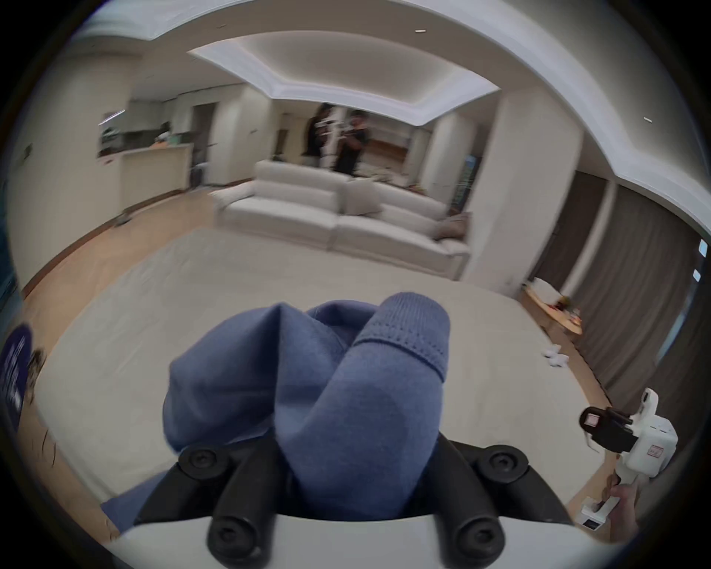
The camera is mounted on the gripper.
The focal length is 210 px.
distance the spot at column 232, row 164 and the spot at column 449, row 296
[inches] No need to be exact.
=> 199 inches
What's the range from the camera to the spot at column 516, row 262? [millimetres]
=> 1790 millimetres
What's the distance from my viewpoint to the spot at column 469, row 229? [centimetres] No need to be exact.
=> 198 centimetres
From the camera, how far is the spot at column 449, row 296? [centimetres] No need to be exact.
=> 92 centimetres
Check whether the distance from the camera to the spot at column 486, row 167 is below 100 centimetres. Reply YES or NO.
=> NO
